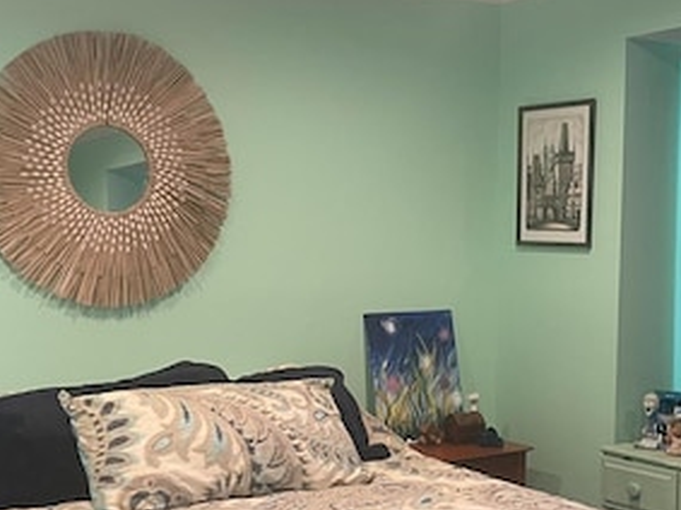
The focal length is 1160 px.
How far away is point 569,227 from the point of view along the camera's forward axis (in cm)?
422

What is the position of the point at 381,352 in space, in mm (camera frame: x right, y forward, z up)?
(153, 4287, -364)

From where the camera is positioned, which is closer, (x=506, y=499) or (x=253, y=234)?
(x=506, y=499)

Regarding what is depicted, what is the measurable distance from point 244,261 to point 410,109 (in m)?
0.89

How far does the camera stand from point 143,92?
3857 millimetres

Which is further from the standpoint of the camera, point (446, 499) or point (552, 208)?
point (552, 208)

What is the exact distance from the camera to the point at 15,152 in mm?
3661

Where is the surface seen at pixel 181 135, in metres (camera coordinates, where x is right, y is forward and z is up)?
(-0.52, 3.92, 0.39)

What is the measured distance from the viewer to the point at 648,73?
4.11m

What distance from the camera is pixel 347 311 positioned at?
14.1ft

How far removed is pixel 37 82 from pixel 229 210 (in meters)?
0.75

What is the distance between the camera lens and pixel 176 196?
12.8 feet

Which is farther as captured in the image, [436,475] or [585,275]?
[585,275]

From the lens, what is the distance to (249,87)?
4.07 m

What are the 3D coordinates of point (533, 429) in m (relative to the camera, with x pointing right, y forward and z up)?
(0.74, 4.40, -0.67)

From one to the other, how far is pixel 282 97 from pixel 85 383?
1.21m

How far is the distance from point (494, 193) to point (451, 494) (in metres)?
1.80

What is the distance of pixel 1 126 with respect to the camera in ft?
12.0

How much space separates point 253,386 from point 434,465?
613 millimetres

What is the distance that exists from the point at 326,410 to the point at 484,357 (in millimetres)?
1365

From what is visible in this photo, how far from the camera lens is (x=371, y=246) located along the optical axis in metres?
4.34
